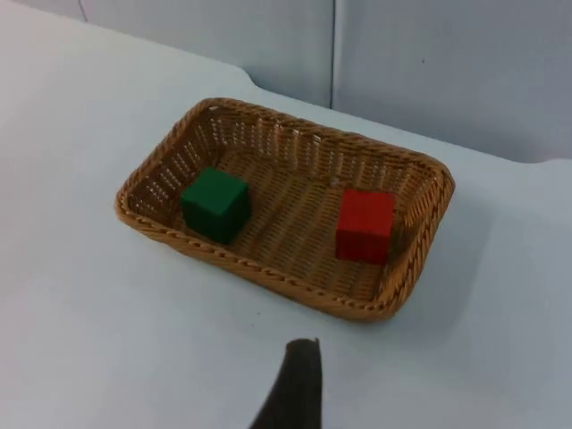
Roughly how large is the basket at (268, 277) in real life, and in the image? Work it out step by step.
Physical size ≈ 29.4 cm
Edge pixels: (157, 145), (426, 254)
Size in pixels = √((426 − 157)² + (254 − 145)²) = 290 px
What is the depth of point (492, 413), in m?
0.45
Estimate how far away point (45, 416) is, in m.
0.47
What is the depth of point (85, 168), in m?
0.64
